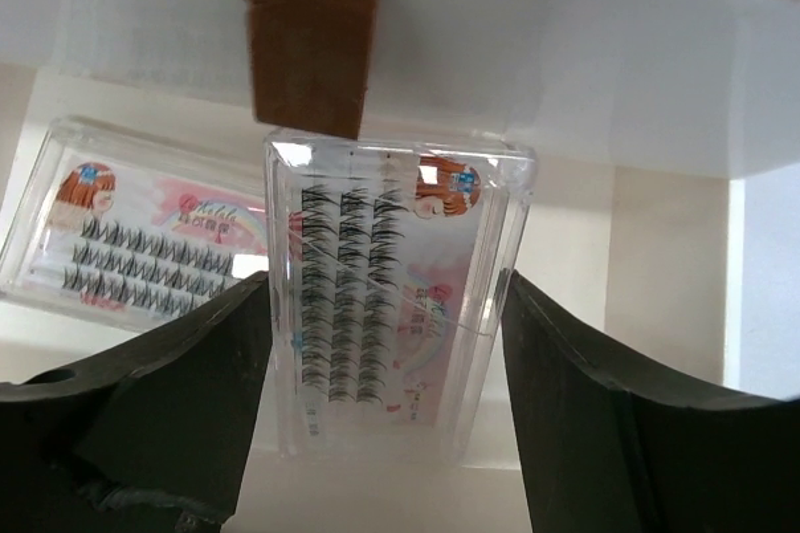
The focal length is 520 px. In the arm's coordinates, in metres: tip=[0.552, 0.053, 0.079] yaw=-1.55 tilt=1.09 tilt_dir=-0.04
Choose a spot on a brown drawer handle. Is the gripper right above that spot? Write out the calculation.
Brown drawer handle: at (311, 41)
Where the gripper would land: (389, 287)
Error right in the image ≈ -0.018 m
Error up in the image ≈ 0.032 m
Image right, in the arm's axes = (cos(yaw), sin(yaw)) = (cos(-1.55), sin(-1.55)) = (0.021, -1.000)
Image up, in the arm's axes = (-sin(yaw), cos(yaw)) = (1.000, 0.021)
Move = error right * image right + error up * image up = -0.018 * (0.021, -1.000) + 0.032 * (1.000, 0.021) = (0.032, 0.019) m
New position = tip + move = (0.552, 0.053) + (0.032, 0.019) = (0.584, 0.072) m
Length of the move = sqrt(0.032^2 + 0.019^2) = 0.037 m
Lined up (within 0.02 m)? 0.037 >= 0.02, so no
